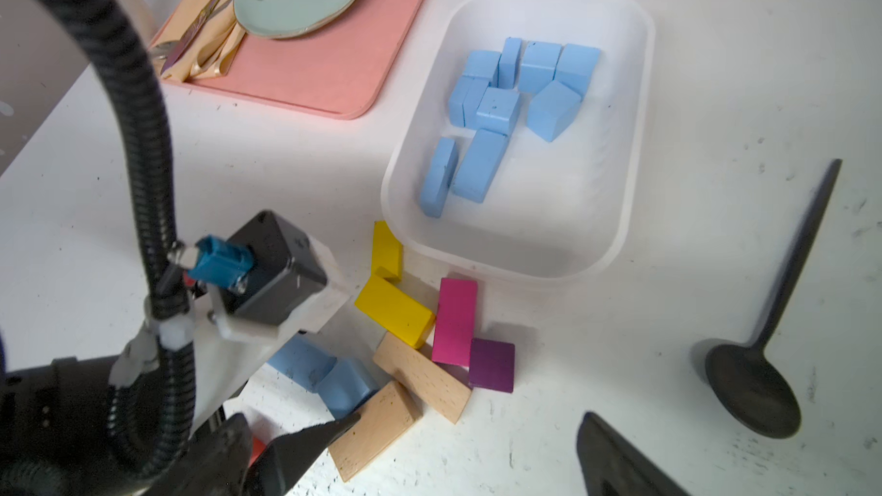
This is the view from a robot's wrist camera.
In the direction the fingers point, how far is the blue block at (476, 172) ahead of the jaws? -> 22.0 cm
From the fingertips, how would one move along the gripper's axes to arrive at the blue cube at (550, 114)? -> 11.3 cm to the right, 5.5 cm up and 23.0 cm forward
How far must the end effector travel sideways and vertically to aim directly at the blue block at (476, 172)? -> 5.2 cm to the right and 1.1 cm up
